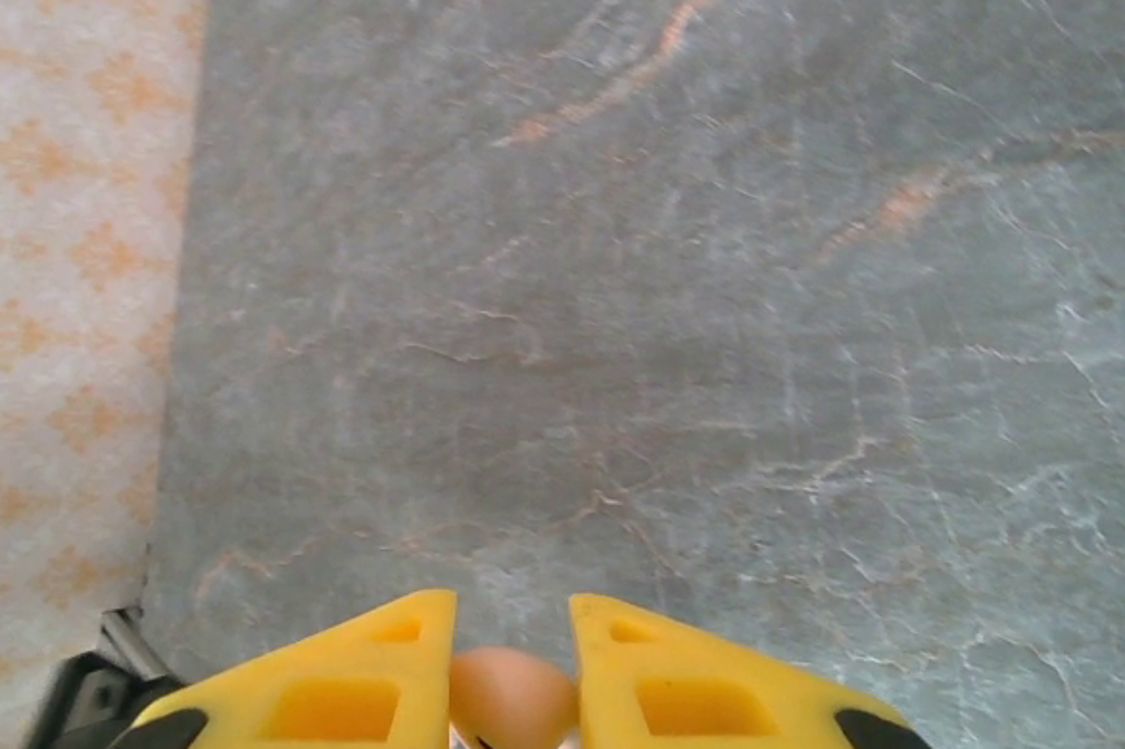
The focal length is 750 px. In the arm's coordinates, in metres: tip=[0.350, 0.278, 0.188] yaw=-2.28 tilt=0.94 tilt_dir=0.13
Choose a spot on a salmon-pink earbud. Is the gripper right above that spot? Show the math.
Salmon-pink earbud: at (511, 707)
Spot straight below the gripper: (521, 627)
Error right in the picture ≈ 0.004 m
Error up in the picture ≈ -0.007 m
Picture right, in the arm's axes = (cos(yaw), sin(yaw)) = (cos(-2.28), sin(-2.28)) = (-0.651, -0.759)
Picture up, in the arm's axes = (-sin(yaw), cos(yaw)) = (0.759, -0.651)
Move = error right × picture right + error up × picture up = 0.004 × (-0.651, -0.759) + (-0.007) × (0.759, -0.651) = (-0.008, 0.002) m
New position = tip + move = (0.350, 0.278) + (-0.008, 0.002) = (0.342, 0.280) m
Distance to move = √((-0.008)² + 0.002²) = 0.008 m
Lined up (within 0.02 m)? 0.008 < 0.02, so yes
